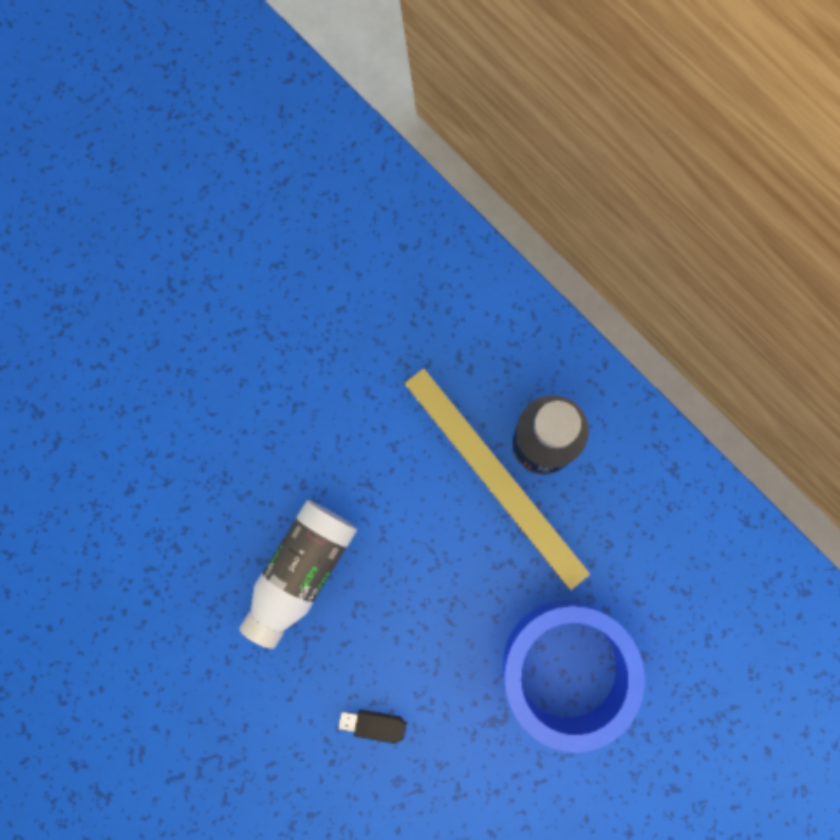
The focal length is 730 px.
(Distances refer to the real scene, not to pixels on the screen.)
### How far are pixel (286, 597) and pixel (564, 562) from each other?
20.8 cm.

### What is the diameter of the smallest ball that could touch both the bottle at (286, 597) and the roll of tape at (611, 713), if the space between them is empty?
14.1 cm.

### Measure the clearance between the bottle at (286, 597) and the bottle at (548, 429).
13.5 cm.

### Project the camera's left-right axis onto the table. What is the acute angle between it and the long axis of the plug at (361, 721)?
10°.

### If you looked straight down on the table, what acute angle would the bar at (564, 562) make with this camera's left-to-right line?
52°.

